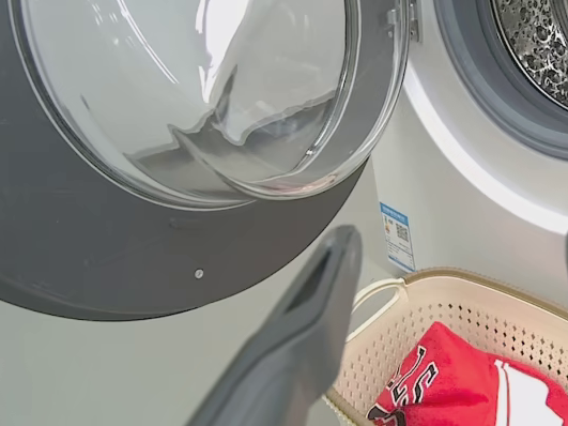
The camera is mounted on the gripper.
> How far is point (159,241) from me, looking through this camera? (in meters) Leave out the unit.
0.386
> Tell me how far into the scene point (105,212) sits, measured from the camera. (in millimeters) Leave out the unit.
358
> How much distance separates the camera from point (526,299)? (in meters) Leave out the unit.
0.504
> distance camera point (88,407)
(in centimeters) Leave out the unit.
73.2
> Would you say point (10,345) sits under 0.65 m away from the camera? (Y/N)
N.
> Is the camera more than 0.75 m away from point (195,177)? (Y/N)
N.
